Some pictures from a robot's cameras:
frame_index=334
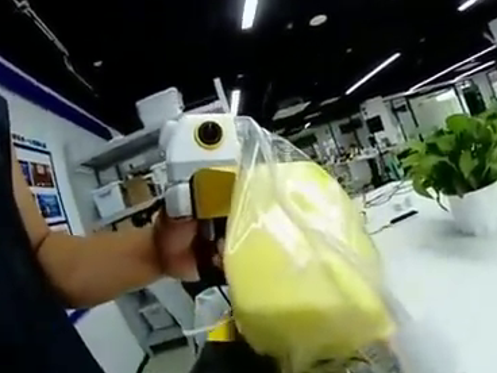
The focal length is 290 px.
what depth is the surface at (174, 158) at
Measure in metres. About 0.24 meters from the camera.
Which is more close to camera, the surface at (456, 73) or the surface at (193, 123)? Pretty sure it's the surface at (193, 123).
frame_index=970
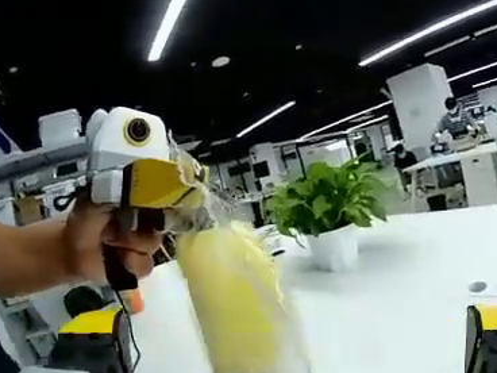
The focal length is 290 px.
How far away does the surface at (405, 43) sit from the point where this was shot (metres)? It's 3.38 meters away.
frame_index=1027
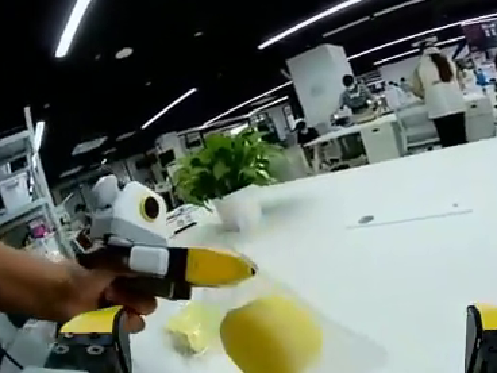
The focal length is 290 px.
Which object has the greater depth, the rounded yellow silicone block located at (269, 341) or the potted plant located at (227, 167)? That would be the potted plant.
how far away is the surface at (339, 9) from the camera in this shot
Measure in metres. Roughly 3.59 meters.
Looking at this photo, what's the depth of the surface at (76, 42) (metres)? The surface at (76, 42) sits about 2.53 meters away.
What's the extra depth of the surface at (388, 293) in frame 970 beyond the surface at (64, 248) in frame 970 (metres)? It's 0.29 meters farther away.
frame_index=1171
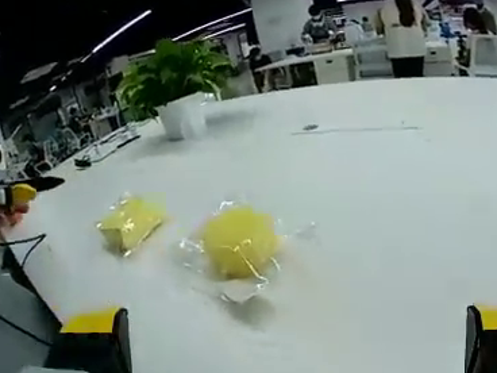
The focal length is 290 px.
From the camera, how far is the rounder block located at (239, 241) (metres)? The depth is 0.27 meters.
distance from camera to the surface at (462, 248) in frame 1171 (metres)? It's roughly 0.21 meters from the lens.
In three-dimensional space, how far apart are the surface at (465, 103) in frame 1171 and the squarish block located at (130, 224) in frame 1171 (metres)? About 0.77 meters.
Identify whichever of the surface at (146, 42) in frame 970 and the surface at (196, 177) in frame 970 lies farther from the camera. The surface at (146, 42) in frame 970, by depth.
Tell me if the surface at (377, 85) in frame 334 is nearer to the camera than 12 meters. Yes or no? yes
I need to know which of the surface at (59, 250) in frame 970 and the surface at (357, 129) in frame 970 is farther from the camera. The surface at (357, 129) in frame 970 lies farther out.
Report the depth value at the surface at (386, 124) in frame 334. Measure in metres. About 4.91 meters.
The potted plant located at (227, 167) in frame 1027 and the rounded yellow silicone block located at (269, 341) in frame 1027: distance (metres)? I'd say 0.73 meters.
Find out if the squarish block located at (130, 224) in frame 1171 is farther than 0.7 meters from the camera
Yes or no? no
